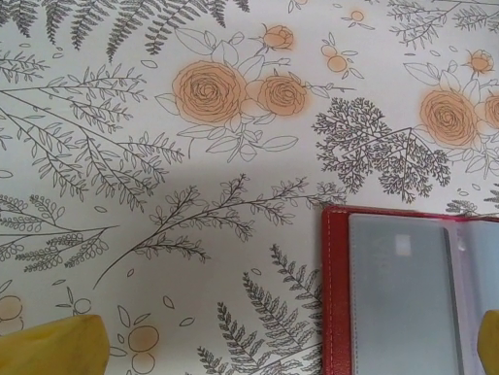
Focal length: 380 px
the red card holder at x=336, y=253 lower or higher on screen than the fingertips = higher
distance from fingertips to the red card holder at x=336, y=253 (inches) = 4
